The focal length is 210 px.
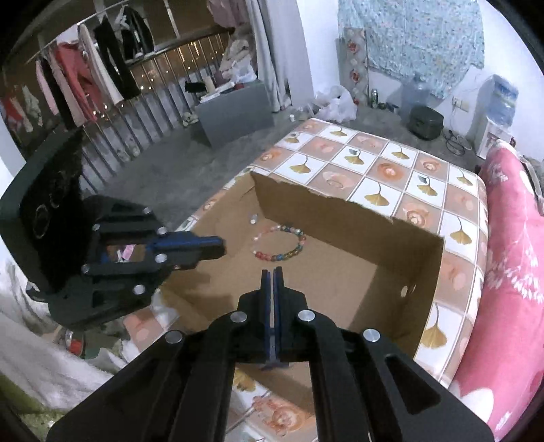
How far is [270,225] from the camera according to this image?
15.40 inches

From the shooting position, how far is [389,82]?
1.343 m

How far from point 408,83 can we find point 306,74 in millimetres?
914

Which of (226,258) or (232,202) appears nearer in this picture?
(232,202)

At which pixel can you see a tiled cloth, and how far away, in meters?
[377,169], 0.434 meters

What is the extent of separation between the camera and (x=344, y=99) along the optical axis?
1.490m

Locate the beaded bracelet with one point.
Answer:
(280, 242)

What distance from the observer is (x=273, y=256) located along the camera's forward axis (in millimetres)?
346

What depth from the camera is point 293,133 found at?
595mm

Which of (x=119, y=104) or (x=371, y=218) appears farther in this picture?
(x=119, y=104)

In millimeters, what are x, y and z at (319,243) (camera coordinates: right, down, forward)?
(83, 32, 345)

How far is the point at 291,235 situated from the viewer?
0.368 metres

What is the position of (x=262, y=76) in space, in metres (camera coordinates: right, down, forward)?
(-0.057, -1.297, 1.499)

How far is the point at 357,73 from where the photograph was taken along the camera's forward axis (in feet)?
4.520

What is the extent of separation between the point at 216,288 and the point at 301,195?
20.6 cm

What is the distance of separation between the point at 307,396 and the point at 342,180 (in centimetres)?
41.2

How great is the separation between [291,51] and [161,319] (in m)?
1.904

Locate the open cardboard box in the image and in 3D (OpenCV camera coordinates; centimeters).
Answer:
(357, 217), at (11.3, -1.0, 25.5)

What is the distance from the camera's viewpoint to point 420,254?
0.723ft

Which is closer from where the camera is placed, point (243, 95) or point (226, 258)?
point (226, 258)
